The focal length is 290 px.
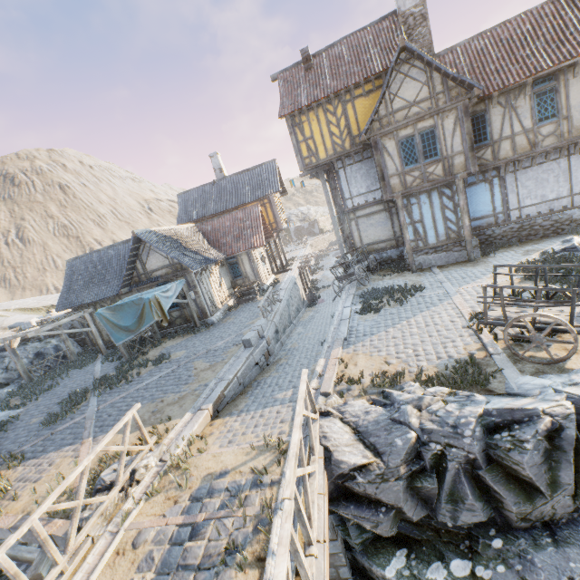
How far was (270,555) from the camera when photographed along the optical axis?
404 centimetres

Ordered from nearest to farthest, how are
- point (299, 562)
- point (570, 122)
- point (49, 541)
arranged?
point (299, 562), point (49, 541), point (570, 122)

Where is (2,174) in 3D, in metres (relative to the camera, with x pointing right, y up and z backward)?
(-79.19, 31.80, -79.81)

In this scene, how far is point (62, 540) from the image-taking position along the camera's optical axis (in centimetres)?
571

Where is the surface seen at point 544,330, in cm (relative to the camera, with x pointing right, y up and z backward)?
(524, -83, -598)

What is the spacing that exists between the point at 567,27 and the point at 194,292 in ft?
68.9

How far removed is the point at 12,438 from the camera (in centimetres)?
1070

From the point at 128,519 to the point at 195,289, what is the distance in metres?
12.8

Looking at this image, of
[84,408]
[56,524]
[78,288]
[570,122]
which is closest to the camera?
[56,524]

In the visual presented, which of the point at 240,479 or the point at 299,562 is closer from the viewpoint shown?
the point at 299,562

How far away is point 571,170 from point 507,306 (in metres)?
11.2

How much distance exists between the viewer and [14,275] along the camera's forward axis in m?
58.8

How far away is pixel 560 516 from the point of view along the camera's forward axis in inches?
191

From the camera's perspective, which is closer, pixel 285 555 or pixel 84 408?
pixel 285 555

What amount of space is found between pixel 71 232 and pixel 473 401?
3385 inches

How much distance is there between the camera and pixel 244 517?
466 centimetres

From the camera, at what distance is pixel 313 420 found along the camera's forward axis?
6.11 meters

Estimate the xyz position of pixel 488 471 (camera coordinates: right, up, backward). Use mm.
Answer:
(3465, -3165, -5051)

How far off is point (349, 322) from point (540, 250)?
915cm

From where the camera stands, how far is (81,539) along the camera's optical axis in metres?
5.06

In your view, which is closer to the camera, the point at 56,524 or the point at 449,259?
the point at 56,524

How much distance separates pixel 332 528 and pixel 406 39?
64.7ft

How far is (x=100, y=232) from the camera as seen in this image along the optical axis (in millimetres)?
71562
